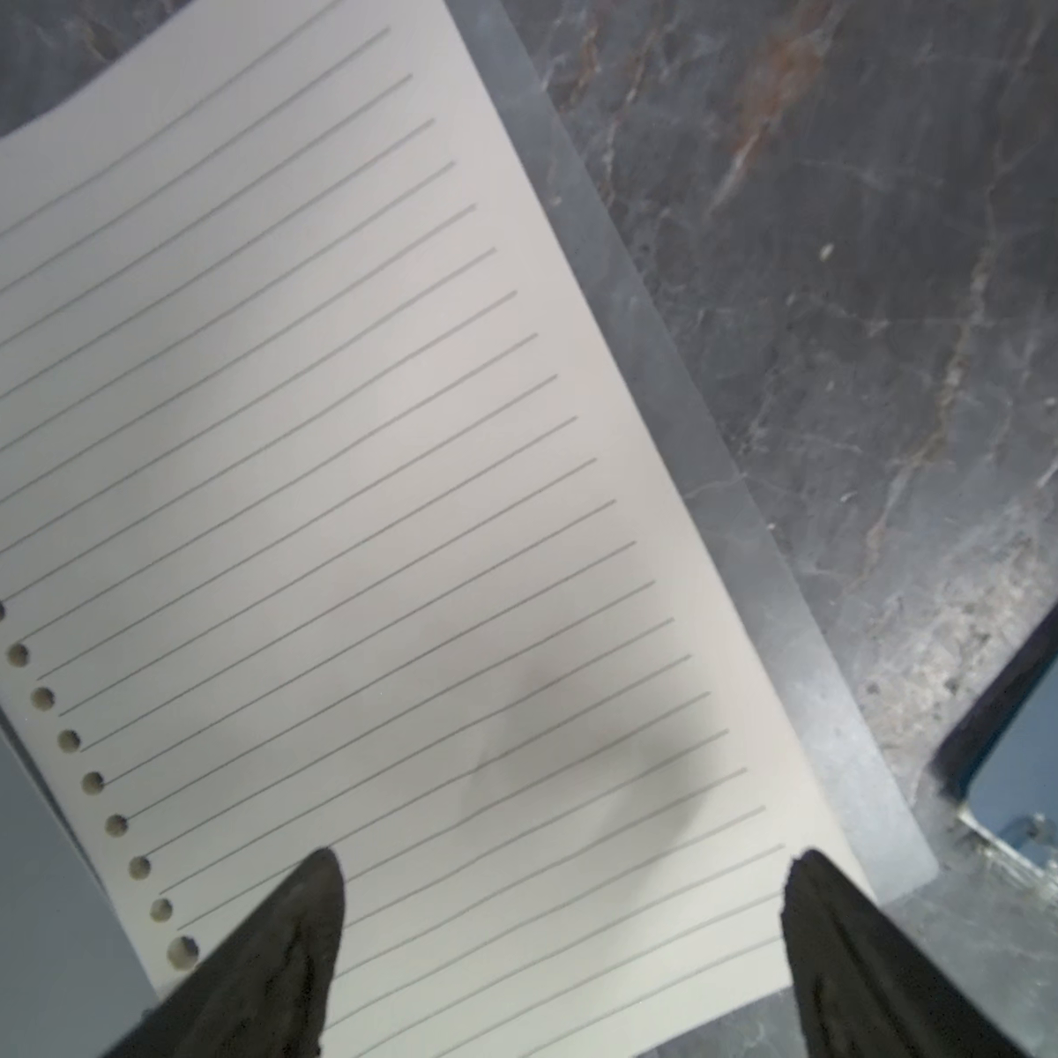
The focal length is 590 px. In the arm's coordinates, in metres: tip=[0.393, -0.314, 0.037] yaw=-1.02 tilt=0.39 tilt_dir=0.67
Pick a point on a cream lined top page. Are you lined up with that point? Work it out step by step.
Cream lined top page: at (225, 339)
Going straight down, the gripper lands at: (575, 786)
Offset right in the image ≈ -0.068 m
Offset up in the image ≈ 0.084 m
Image right, in the arm's axes = (cos(yaw), sin(yaw)) = (cos(-1.02), sin(-1.02)) = (0.523, -0.852)
Image up, in the arm's axes = (-sin(yaw), cos(yaw)) = (0.852, 0.523)
Move = offset right · image right + offset up · image up = -0.068 · (0.523, -0.852) + 0.084 · (0.852, 0.523) = (0.036, 0.102) m
New position = tip + move = (0.393, -0.314) + (0.036, 0.102) = (0.429, -0.212) m
Distance to move = √(0.036² + 0.102²) = 0.108 m
Lined up (within 0.02 m)? 0.108 ≥ 0.02, so no
